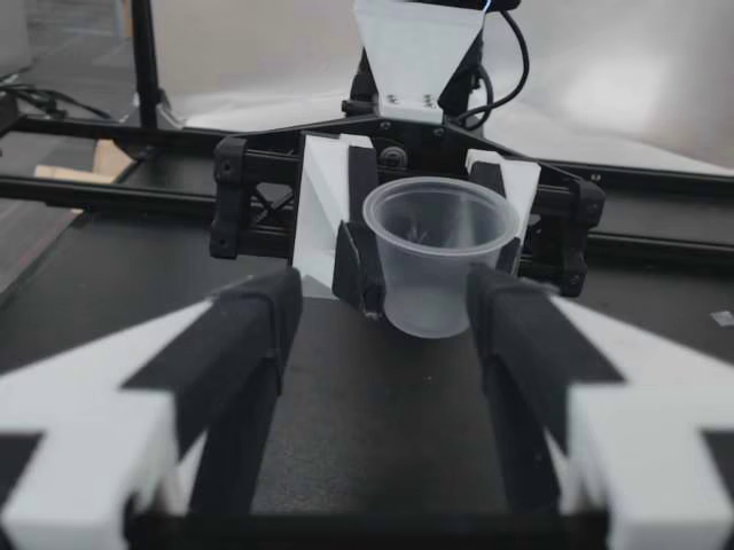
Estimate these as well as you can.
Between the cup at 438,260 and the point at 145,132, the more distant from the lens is the point at 145,132.
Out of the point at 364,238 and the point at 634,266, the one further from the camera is the point at 634,266.
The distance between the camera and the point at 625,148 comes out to 36.8 inches.
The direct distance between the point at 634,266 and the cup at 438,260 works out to 23.0 inches.
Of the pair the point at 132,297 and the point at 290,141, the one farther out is the point at 132,297.
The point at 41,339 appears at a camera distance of 22.6 inches.
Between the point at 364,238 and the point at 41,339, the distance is 16.8 inches.
